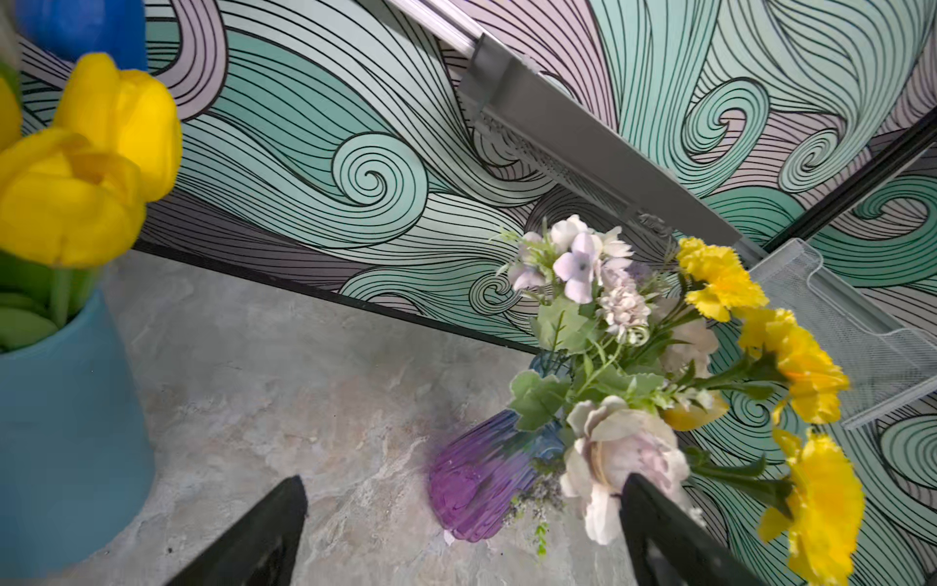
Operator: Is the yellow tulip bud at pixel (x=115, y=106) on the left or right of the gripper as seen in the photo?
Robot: That's left.
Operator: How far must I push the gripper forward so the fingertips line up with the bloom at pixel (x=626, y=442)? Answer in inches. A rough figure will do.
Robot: 2 inches forward.
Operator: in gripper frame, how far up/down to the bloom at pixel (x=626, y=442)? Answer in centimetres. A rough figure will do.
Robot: Move the gripper 4 centimetres down.
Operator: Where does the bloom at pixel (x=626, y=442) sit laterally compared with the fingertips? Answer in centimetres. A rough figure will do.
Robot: Should be 8 centimetres right.
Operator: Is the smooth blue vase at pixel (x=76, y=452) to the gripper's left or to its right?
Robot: Easy: left.
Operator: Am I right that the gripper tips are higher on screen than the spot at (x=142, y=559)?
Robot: Yes.
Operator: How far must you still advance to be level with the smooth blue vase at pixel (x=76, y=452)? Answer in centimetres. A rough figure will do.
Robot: That'd be 6 centimetres.
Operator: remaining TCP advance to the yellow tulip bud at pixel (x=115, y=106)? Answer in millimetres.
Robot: 68 millimetres along the approach axis.
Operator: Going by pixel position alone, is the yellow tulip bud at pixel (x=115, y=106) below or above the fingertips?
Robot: In the photo, the yellow tulip bud at pixel (x=115, y=106) is above the fingertips.
